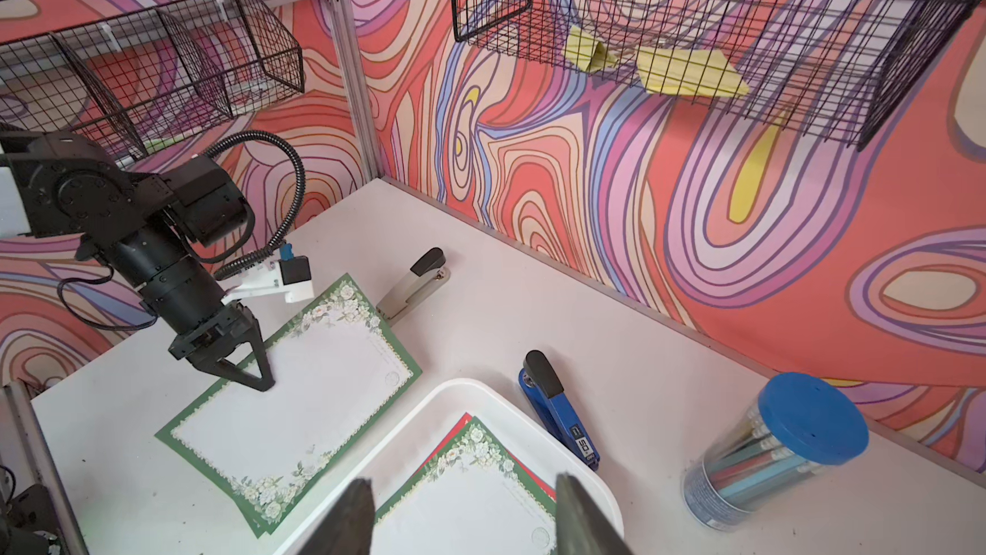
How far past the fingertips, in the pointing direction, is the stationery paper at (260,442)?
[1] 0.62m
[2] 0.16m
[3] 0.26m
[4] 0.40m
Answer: 3
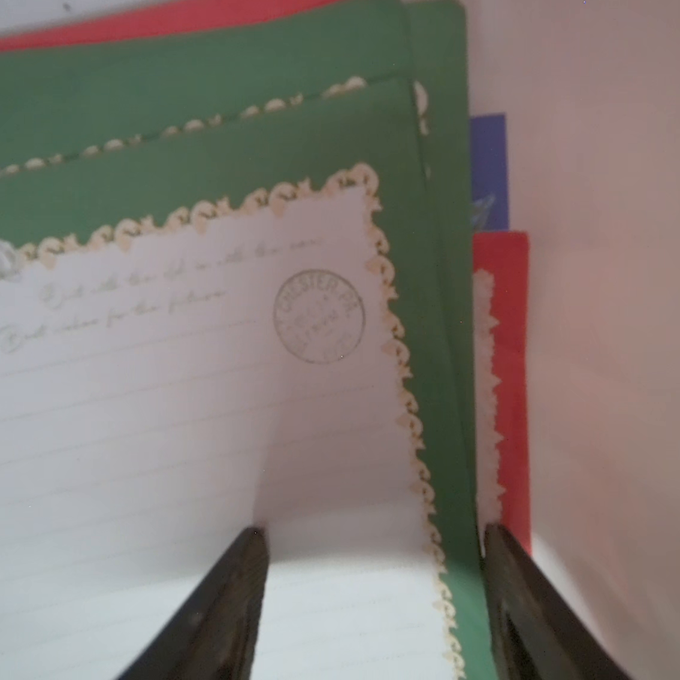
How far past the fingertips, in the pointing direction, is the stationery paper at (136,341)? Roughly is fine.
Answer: 0.01m
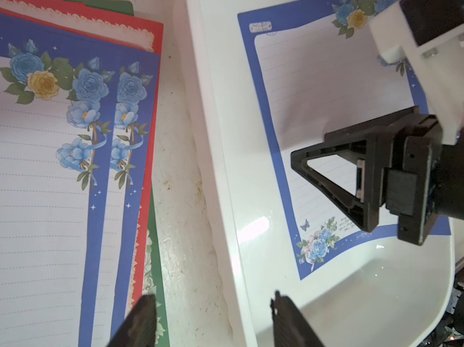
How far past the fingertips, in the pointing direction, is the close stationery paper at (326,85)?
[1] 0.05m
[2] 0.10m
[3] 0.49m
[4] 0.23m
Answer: 4
